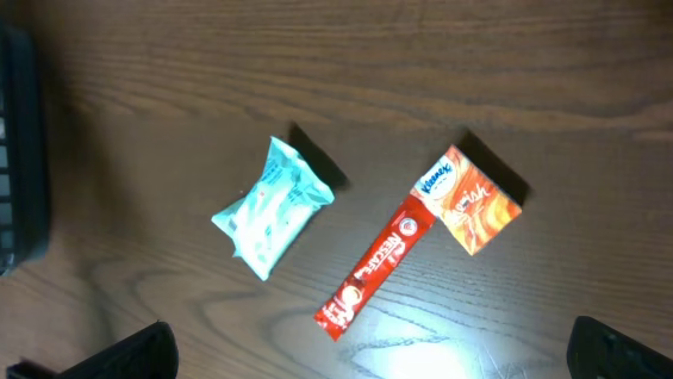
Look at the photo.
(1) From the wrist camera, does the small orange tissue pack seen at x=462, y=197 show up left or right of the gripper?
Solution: Right
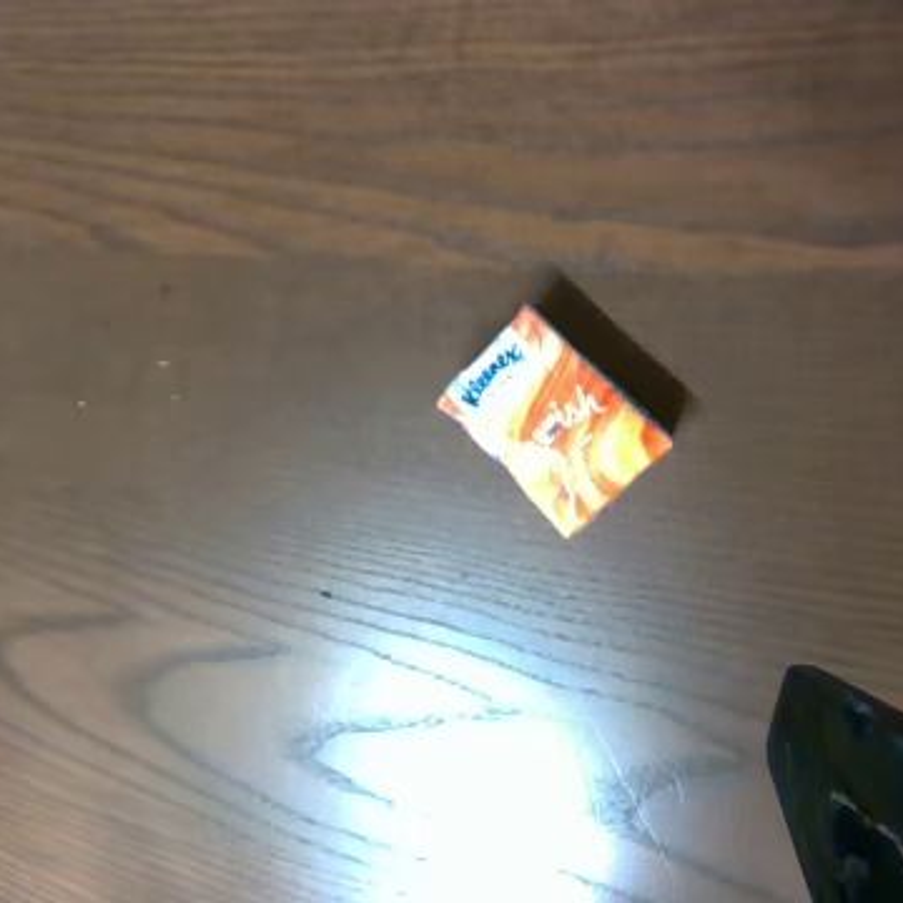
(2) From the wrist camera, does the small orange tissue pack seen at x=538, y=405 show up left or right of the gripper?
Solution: Right
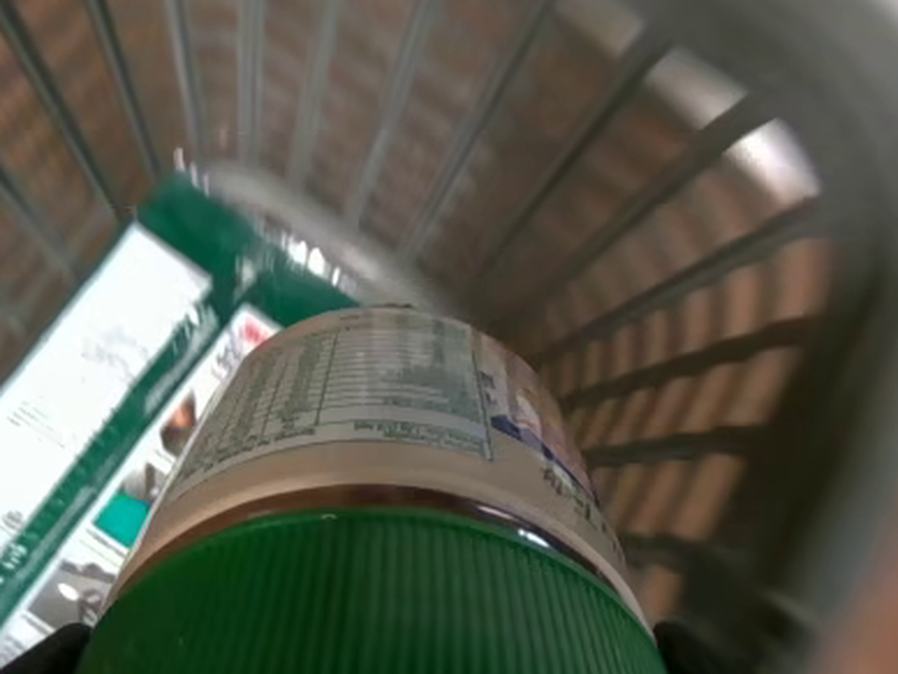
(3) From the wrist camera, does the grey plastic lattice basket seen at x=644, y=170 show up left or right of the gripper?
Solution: Right
